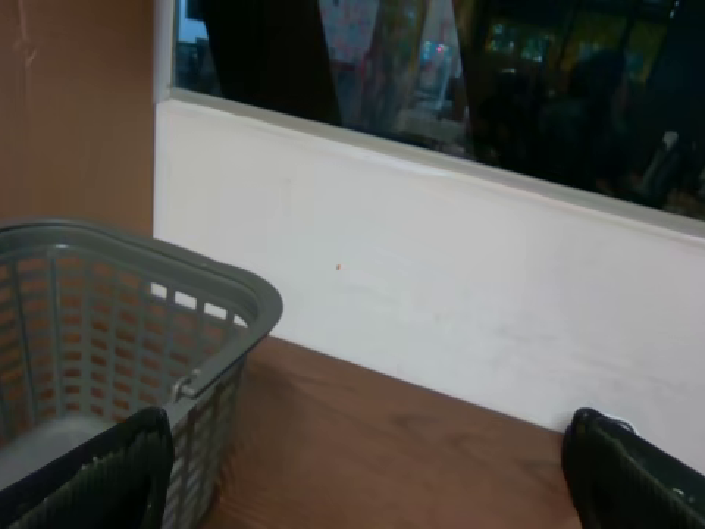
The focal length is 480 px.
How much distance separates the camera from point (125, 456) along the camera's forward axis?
0.083m

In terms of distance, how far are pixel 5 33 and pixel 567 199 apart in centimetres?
68.6

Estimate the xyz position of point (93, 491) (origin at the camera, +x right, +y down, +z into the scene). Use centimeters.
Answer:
(-4.0, 3.5, 7.4)

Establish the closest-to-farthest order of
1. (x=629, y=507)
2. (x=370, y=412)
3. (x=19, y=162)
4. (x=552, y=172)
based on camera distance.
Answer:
(x=629, y=507) → (x=19, y=162) → (x=552, y=172) → (x=370, y=412)

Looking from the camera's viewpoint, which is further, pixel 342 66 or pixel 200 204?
pixel 200 204

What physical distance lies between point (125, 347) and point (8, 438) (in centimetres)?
15.7

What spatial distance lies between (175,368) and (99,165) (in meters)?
0.332

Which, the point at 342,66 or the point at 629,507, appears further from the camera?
the point at 342,66

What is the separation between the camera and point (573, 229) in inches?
25.16

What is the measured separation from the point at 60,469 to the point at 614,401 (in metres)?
0.803

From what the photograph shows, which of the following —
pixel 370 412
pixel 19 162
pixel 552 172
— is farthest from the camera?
pixel 370 412

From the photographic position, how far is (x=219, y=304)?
0.462m

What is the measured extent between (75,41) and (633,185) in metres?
0.735

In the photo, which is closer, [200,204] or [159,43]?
[159,43]

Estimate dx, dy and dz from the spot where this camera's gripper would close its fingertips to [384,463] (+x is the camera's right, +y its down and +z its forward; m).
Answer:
(0.042, 0.236, 0.550)

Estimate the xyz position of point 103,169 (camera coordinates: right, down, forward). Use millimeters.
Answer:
(-347, -132, 671)

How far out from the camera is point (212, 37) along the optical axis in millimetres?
707

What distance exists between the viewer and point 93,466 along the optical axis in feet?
0.242

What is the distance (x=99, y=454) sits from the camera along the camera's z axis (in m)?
0.076

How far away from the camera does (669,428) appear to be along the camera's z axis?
70.4cm

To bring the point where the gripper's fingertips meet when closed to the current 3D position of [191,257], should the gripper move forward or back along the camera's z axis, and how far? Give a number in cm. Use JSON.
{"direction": "forward", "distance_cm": 37.5}

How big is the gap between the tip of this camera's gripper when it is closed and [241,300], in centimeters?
36.7

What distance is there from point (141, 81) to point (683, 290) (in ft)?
2.649

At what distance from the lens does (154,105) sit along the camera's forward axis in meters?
0.725

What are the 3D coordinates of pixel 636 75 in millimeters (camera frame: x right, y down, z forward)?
(358, -238, 586)

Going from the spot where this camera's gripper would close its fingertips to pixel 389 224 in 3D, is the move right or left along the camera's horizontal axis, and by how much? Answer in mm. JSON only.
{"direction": "right", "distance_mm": 55}

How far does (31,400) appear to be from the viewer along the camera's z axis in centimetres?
53.8
